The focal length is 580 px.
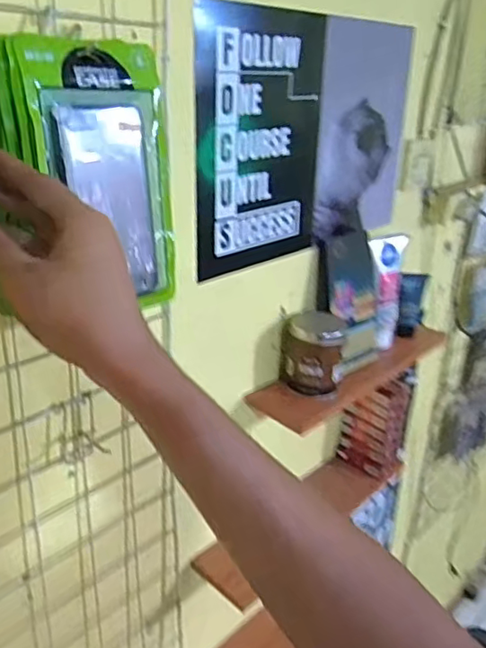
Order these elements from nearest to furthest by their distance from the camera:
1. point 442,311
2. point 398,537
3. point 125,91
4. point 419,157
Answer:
1. point 125,91
2. point 419,157
3. point 442,311
4. point 398,537

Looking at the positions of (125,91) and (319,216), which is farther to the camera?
(319,216)

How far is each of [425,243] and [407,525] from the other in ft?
2.45

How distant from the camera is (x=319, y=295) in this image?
0.81 m

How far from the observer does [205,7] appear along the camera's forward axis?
0.54 meters

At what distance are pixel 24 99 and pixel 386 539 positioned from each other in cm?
123.5

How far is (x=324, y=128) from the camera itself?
0.72m

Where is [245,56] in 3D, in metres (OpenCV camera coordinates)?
(0.004, -0.285, 0.588)

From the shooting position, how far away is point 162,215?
48.2cm

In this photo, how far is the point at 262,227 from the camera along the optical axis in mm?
699

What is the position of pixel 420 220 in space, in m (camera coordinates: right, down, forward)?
(0.316, -0.185, 0.992)

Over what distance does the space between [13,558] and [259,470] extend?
1.241ft

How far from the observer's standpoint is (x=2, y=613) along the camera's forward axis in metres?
0.62

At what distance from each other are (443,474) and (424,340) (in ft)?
2.05

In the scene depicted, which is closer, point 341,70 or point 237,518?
point 237,518

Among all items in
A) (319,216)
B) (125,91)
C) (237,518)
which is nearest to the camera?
(237,518)

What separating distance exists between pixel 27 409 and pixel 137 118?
0.28 metres

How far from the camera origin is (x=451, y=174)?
0.98 meters

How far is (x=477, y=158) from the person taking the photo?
1097 millimetres

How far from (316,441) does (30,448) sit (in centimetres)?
53.6

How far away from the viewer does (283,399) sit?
77.5 cm

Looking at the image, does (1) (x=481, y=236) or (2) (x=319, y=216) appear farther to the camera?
(1) (x=481, y=236)

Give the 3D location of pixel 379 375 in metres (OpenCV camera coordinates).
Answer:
(0.221, 0.079, 0.926)
